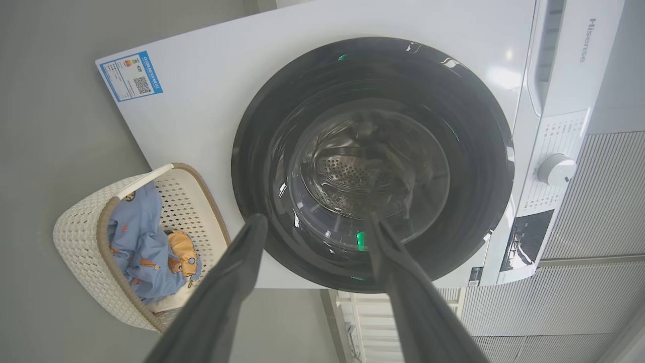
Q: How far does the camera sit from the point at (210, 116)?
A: 16.6 inches
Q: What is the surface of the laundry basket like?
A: It is covered in rows of small holes.
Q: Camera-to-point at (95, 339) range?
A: 14.6 inches
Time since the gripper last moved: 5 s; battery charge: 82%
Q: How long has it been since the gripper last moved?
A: It has been 5 seconds since the gripper last moved.
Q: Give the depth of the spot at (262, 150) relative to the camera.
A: 15.8 inches
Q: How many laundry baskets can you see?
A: Just one.
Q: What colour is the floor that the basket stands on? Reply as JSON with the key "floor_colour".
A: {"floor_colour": "grey"}
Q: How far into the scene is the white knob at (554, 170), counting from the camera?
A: 15.9 inches
